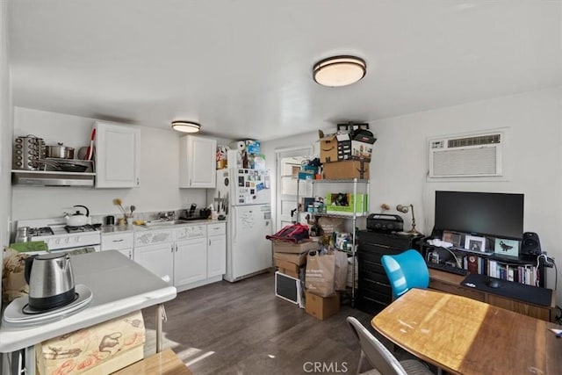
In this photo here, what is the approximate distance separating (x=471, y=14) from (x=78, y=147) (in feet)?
13.4

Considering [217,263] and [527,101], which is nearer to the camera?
[527,101]

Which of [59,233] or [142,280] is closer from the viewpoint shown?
[142,280]

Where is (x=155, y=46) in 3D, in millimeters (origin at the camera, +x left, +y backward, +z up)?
(790, -1682, 893)

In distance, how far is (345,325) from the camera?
2.75 meters

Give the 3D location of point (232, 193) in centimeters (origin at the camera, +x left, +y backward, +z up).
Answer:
(74, -405, -9)

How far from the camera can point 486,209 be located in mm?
2391

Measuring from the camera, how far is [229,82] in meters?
2.25

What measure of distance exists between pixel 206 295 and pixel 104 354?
2.68 meters

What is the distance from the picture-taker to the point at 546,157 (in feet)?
7.45

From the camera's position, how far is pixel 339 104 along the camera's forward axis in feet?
9.17

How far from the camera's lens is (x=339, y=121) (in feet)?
11.3

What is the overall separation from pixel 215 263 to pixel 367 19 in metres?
3.61

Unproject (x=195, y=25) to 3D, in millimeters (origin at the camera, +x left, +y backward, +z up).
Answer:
(471, -1464, 893)

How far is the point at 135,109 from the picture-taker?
3014 millimetres

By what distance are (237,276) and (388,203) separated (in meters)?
2.43

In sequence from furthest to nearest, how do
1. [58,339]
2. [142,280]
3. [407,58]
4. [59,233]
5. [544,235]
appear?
[59,233], [544,235], [407,58], [142,280], [58,339]

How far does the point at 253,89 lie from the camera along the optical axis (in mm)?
2373

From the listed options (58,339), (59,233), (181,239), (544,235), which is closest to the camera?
(58,339)

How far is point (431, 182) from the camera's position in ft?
9.60

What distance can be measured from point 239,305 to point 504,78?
343 centimetres

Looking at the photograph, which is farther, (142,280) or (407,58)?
(407,58)

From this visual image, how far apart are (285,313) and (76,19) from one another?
3.05 metres
